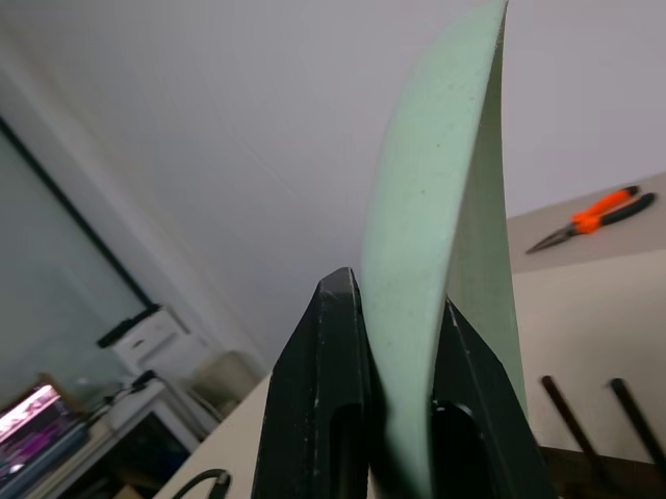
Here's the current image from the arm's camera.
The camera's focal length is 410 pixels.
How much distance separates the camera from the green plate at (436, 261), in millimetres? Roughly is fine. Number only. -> 59
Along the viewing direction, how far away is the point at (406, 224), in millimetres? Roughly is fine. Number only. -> 65
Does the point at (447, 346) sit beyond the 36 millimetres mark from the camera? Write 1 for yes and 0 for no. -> 1
